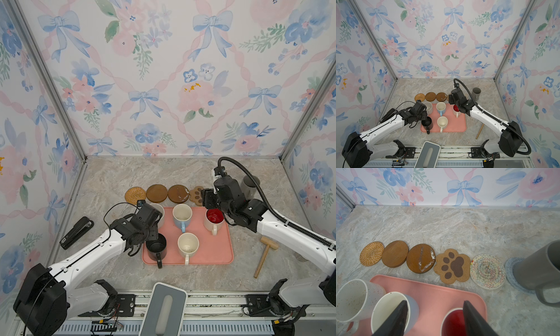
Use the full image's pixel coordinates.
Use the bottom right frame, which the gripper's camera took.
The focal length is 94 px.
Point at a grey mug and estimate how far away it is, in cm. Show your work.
Pixel: (546, 266)
Edge pixels: (544, 246), (544, 304)
Size in pixels = 304 - 246 = 58 px
Actual size ≈ 12.1 cm
Distance = focal length · actual size / size in pixels = 94 · 12.1 / 58 = 19.6 cm
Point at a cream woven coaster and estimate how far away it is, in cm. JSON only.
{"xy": [487, 271], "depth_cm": 30.2}
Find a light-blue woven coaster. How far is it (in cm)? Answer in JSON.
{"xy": [510, 272], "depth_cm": 29.1}
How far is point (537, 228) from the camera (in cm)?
35.2
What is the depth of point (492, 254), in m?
0.332
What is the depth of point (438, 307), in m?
0.278
